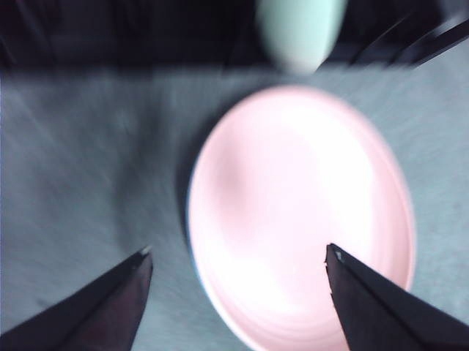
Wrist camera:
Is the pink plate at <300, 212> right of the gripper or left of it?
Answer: Right.
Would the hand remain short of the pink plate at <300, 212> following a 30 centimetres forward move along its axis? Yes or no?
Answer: No.
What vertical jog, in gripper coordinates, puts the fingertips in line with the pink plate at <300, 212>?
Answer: Down 5.6 centimetres.
